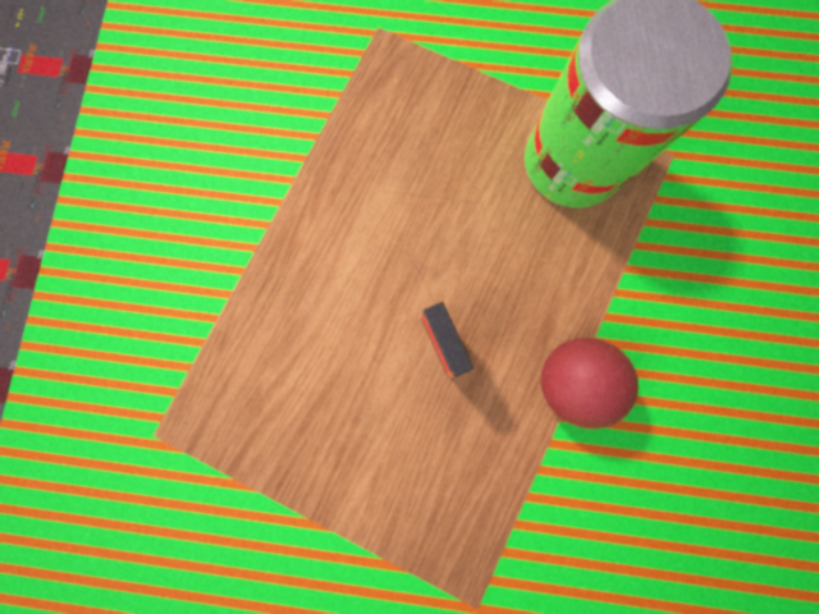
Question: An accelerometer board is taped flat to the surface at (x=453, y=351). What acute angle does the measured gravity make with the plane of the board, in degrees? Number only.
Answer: 90

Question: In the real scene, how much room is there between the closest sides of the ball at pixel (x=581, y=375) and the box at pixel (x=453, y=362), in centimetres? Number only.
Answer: 5

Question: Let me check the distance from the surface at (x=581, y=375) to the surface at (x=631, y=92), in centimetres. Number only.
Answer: 15

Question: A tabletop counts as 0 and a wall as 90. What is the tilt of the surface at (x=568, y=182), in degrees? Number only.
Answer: 90

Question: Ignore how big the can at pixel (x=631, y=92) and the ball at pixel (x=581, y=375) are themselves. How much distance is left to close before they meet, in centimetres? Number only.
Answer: 9

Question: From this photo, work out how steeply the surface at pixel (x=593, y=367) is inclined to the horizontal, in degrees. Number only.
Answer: 25

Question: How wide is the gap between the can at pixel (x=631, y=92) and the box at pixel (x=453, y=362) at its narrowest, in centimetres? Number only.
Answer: 11

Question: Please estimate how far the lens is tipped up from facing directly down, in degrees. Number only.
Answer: 8

